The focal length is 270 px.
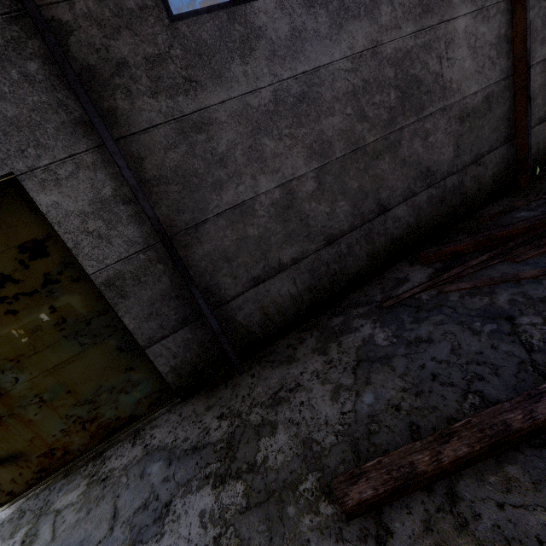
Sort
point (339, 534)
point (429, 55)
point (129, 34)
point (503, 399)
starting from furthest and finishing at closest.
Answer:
point (429, 55)
point (129, 34)
point (503, 399)
point (339, 534)

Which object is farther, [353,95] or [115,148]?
[353,95]

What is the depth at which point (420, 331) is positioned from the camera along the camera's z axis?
397 cm

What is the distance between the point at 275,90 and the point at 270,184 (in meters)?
1.32

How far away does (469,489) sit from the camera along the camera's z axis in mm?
2285

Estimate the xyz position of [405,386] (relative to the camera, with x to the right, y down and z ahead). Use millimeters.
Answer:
(1609, 1371, 3311)

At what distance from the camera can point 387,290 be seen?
512 centimetres

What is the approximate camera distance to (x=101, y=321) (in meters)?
3.99

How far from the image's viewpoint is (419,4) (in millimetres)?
4625

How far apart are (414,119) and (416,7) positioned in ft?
5.56

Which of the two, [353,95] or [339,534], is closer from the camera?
[339,534]

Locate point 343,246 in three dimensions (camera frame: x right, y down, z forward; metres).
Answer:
(1.32, -0.49, 5.14)

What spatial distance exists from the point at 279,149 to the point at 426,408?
395 centimetres

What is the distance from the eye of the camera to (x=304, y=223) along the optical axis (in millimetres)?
4703

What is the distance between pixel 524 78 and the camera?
5773 millimetres

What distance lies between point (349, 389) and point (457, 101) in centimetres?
592

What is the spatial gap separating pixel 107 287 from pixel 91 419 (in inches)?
87.0

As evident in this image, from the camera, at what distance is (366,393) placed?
342cm

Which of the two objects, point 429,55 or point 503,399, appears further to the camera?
point 429,55

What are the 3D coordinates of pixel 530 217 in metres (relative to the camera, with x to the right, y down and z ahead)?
(4.73, -1.01, 5.02)

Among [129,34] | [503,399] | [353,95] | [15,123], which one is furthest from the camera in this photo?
[353,95]

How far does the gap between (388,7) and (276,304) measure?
5195 millimetres

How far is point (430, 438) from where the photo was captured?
2521mm
